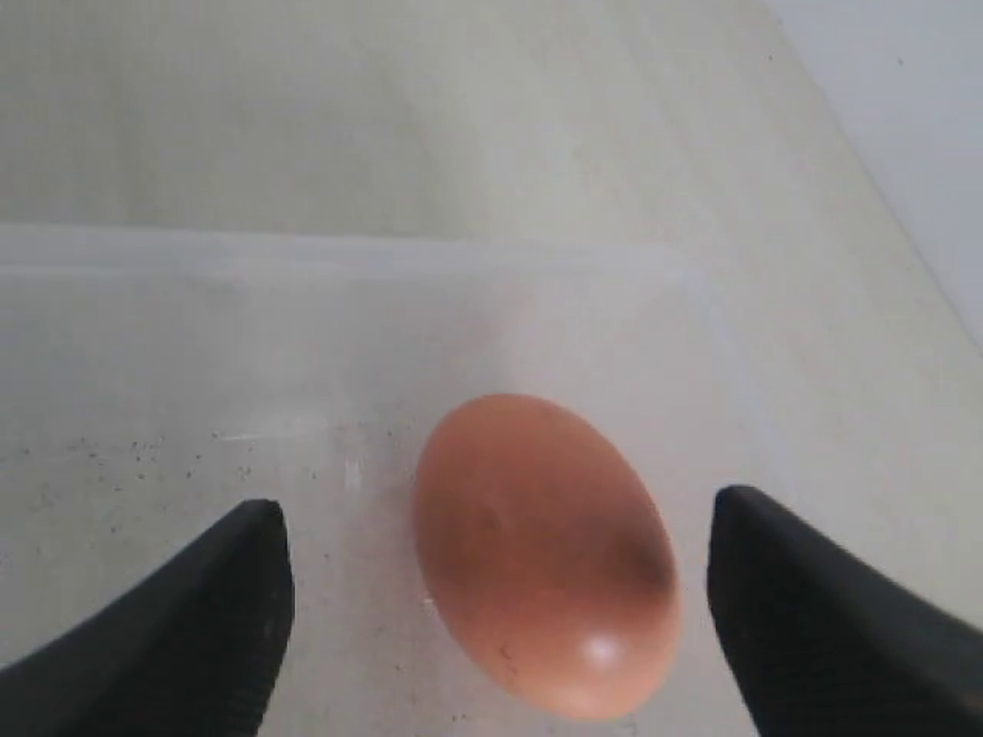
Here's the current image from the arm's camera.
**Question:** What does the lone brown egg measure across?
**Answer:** approx. 0.042m

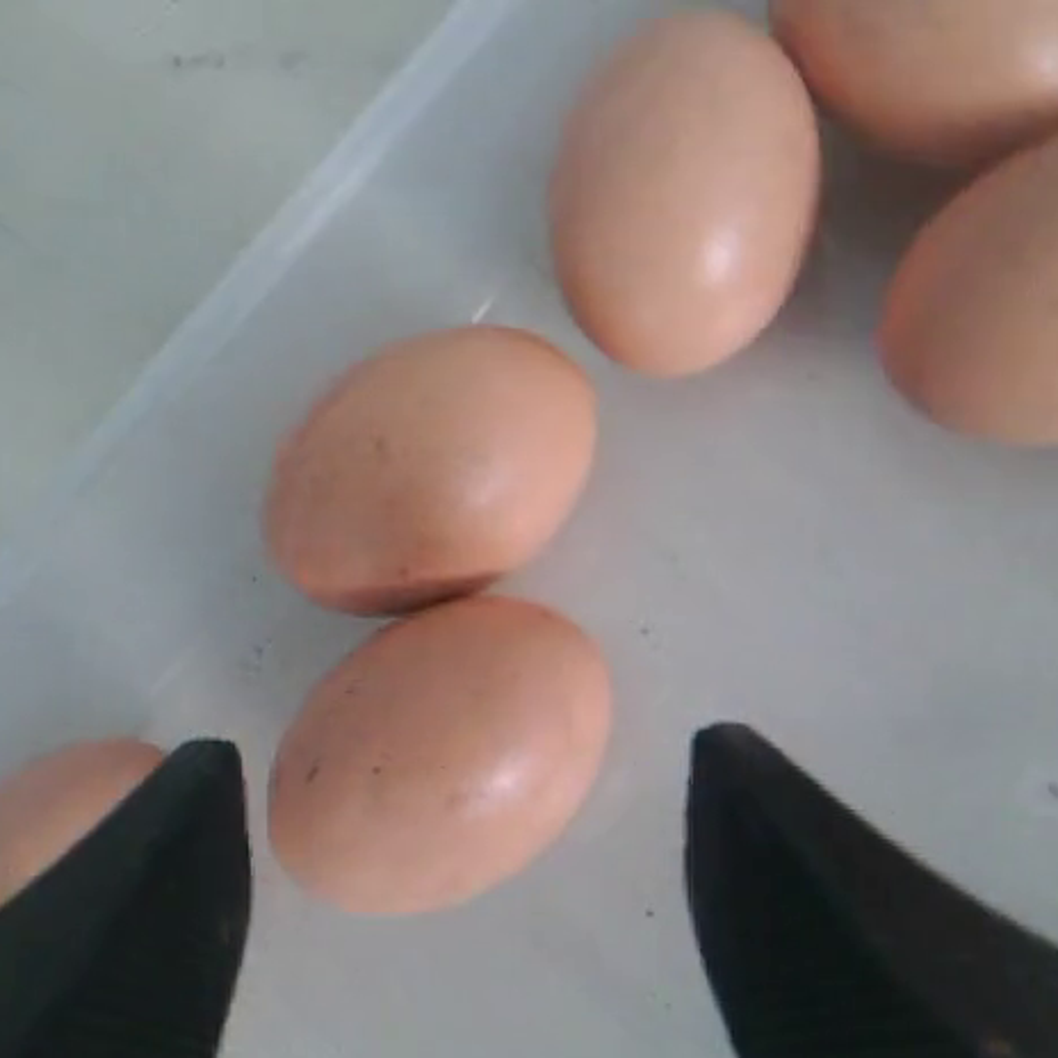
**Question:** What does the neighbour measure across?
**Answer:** approx. 0.055m

